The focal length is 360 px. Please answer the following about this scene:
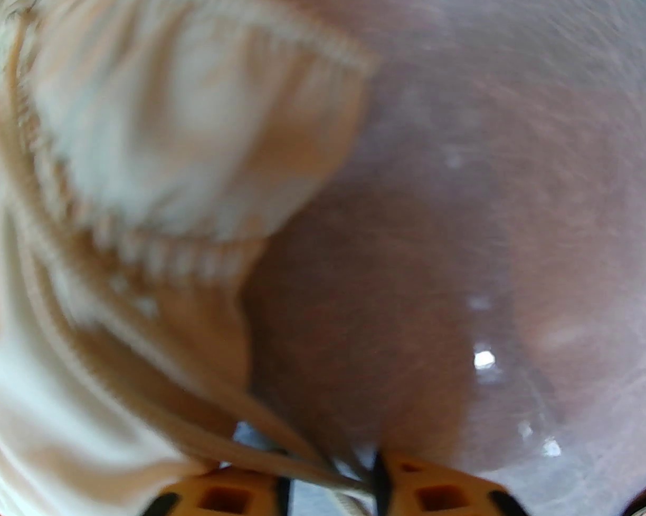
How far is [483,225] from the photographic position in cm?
6.8

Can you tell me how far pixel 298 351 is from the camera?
0.264 ft

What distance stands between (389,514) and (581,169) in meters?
0.089

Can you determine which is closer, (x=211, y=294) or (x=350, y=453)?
(x=211, y=294)

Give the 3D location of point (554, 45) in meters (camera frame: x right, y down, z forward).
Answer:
(0.053, -0.051, 0.056)

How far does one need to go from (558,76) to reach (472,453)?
0.099m

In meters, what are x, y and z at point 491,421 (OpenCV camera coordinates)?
(0.044, 0.042, 0.078)

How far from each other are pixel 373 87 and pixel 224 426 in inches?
2.98

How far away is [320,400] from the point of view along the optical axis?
8.3 cm

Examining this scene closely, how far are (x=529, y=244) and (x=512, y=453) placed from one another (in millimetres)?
61

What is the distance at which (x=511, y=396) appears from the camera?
0.075 metres

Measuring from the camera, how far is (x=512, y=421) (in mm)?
77

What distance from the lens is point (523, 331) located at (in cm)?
7.2

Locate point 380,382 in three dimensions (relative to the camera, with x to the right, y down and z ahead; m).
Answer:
(0.014, 0.029, 0.079)

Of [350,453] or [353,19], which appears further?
[350,453]

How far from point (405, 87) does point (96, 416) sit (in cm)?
9.6

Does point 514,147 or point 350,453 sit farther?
point 350,453

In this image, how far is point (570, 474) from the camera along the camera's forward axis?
0.077 metres

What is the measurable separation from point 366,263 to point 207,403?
4.3 centimetres

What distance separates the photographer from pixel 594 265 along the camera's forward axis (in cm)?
6.5

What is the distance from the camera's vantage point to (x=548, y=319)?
0.229 feet
